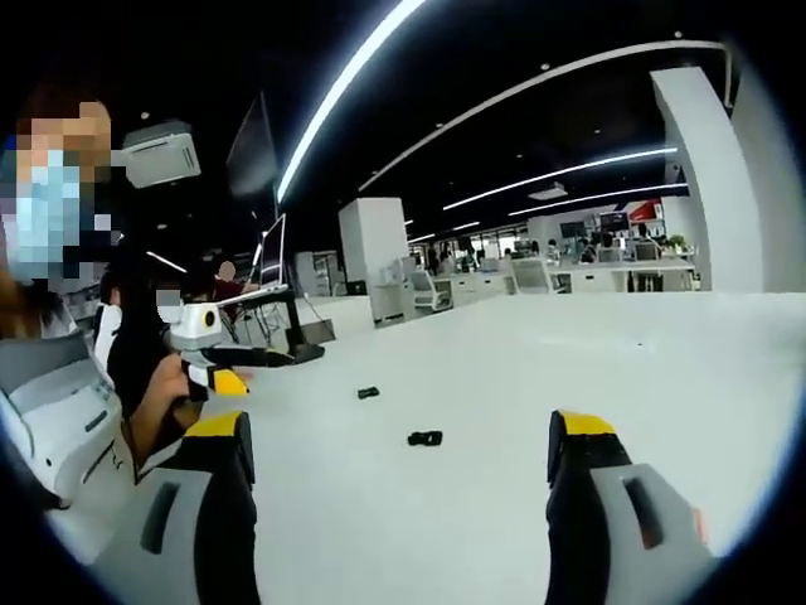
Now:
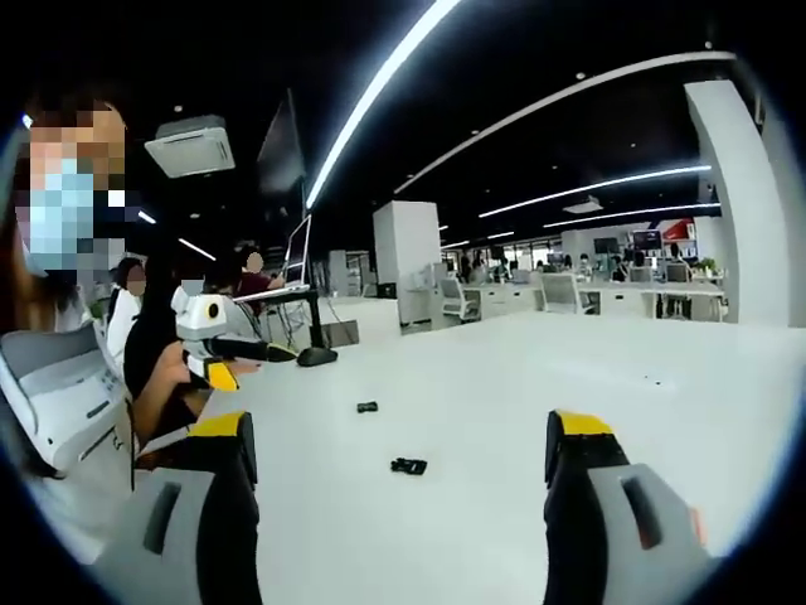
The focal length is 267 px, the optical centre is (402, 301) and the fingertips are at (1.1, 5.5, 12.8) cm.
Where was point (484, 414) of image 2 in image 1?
[482, 387]
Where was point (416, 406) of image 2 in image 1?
[415, 387]
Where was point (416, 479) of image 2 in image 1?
[434, 450]
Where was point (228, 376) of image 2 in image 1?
[237, 381]
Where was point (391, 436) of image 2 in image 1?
[396, 416]
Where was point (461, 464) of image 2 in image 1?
[464, 441]
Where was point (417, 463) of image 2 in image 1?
[433, 435]
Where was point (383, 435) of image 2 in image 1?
[388, 416]
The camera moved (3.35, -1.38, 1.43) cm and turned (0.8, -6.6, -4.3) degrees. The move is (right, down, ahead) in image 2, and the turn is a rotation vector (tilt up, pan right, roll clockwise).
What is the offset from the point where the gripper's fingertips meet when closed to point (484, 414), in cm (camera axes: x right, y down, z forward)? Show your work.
Same point in image 1: (482, 387)
Lens distortion: too large to triangulate
Estimated depth ≈ 31.1 cm
Right of the camera ≈ 10.5 cm
Down from the camera ≈ 14.5 cm
From the fingertips = (right, down, depth) − fingertips = (10.5, 14.5, 31.1) − (1.1, 5.5, 12.8) = (9.4, 9.0, 18.3) cm
Would closing now pinch that exact spot? no
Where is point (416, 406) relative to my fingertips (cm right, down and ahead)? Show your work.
Same point in image 1: (415, 387)
Lens distortion: small
With the camera's turn undone = (415, 387) rotated by (-0.8, 6.6, 4.3) degrees = (439, 394)
Shift in x = 439 − 416 = 23 px
Pixels from centre = 439 − 402 = 37 px
Depth = (focal length × move right − pixels from centre × move ahead) / shift = (267 × 3.35 − 37 × 1.43) / 23 = (894.45 − 52.91) / 23 = 841.54 / 23 = 36.6 cm
Right of the camera ≈ 2.0 cm
Down from the camera ≈ 15.2 cm
From the fingertips = (right, down, depth) − fingertips = (2.0, 15.2, 36.6) − (1.1, 5.5, 12.8) = (0.9, 9.7, 23.8) cm
Would closing now pinch that exact spot? no
